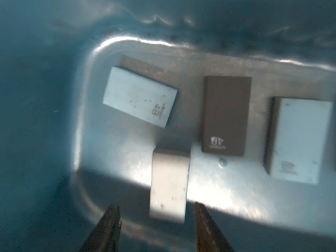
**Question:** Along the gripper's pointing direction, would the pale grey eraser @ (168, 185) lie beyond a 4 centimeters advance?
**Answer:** Nope.

